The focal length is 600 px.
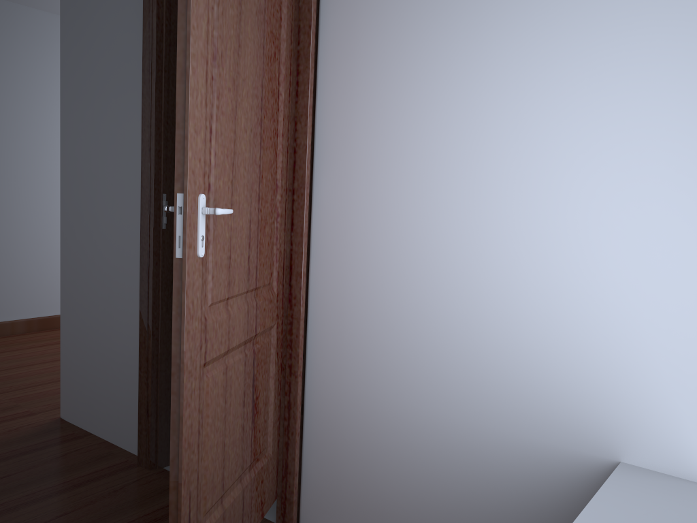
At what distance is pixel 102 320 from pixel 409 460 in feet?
5.33

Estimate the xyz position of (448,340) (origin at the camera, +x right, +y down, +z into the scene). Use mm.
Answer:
(273, 217, 1651)

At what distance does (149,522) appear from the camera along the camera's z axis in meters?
2.06

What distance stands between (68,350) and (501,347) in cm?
220

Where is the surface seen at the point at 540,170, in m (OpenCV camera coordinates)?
(0.47, -0.22, 1.47)

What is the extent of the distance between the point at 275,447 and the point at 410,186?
3.09 feet

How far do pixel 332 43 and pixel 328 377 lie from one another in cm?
104

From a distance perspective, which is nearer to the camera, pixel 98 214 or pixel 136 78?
pixel 136 78

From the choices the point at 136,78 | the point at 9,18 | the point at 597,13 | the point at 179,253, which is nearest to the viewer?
the point at 179,253

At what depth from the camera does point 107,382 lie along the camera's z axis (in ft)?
8.86

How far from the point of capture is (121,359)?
262cm

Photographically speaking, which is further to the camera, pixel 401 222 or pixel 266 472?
pixel 266 472

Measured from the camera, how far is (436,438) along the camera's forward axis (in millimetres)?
1687

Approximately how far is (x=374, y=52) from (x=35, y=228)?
12.8ft

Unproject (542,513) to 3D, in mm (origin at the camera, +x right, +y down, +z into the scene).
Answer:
(487, 630, 1512)

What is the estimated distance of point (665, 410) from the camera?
133cm

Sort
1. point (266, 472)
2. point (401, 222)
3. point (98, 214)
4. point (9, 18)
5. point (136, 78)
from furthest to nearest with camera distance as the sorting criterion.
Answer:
point (9, 18) > point (98, 214) > point (136, 78) > point (266, 472) > point (401, 222)

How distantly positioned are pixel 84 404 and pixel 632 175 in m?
2.54

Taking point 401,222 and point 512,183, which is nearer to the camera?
point 512,183

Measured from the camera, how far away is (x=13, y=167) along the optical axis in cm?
453

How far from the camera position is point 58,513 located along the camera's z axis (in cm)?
210

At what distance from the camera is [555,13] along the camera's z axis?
4.71 ft

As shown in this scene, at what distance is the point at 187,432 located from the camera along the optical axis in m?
1.33
